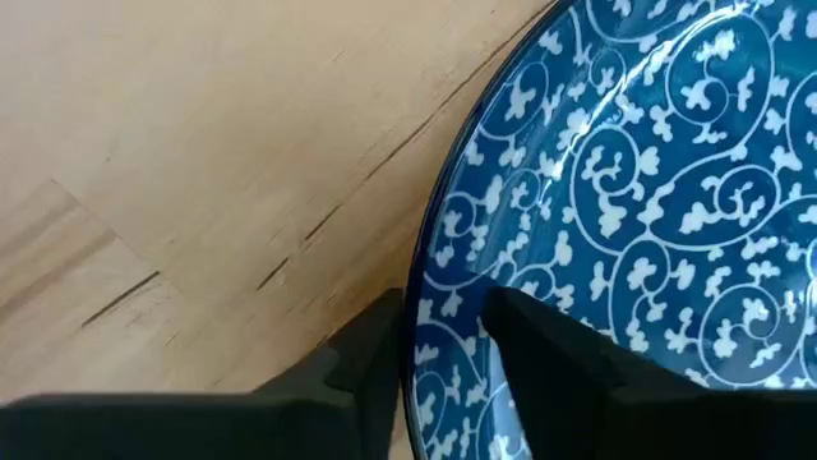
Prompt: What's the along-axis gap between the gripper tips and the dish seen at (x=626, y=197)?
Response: Roughly 0.018 meters.

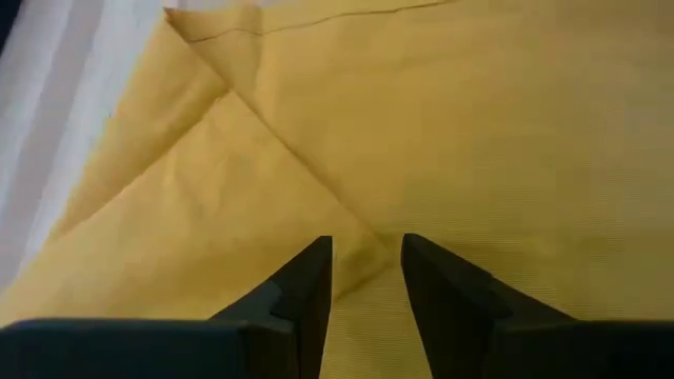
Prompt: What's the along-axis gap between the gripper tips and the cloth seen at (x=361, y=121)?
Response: Roughly 0.046 meters.

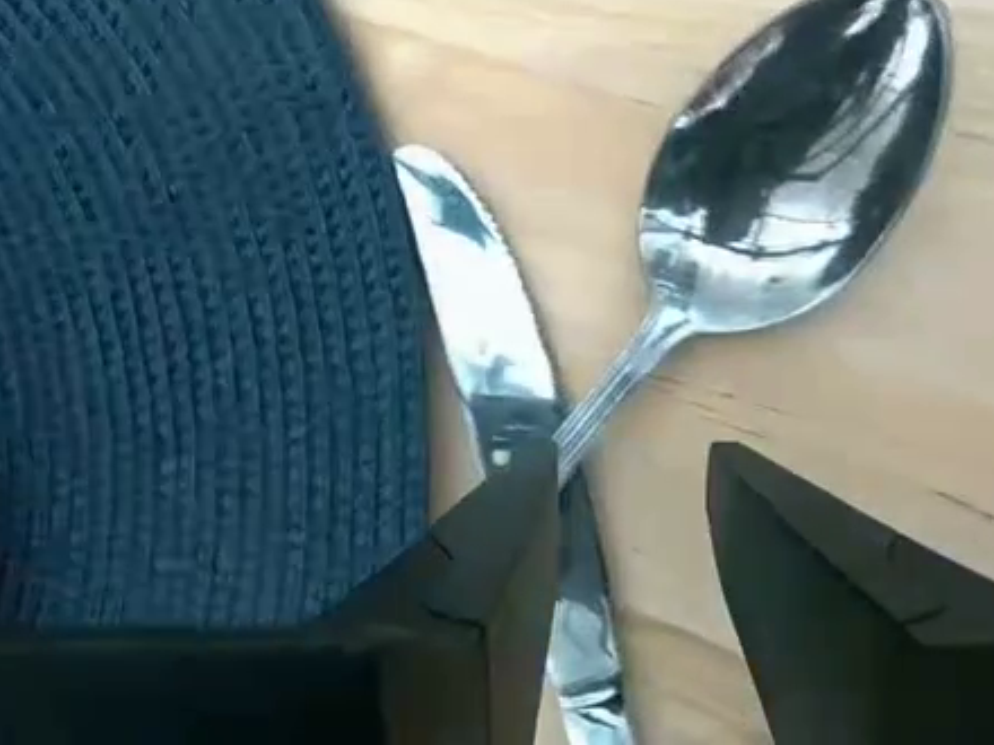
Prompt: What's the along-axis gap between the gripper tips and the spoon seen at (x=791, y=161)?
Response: Roughly 0.022 meters.

